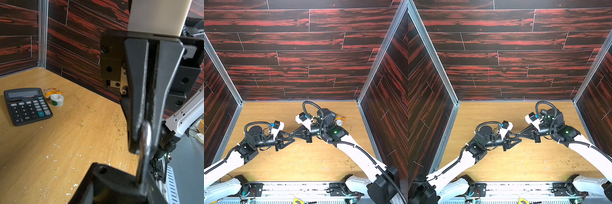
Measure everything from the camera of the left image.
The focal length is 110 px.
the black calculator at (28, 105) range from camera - 461 millimeters
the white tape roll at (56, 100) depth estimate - 525 millimeters
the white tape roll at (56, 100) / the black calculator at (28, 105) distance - 102 millimeters
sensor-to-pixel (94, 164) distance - 76 millimeters
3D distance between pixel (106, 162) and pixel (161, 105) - 379 millimeters
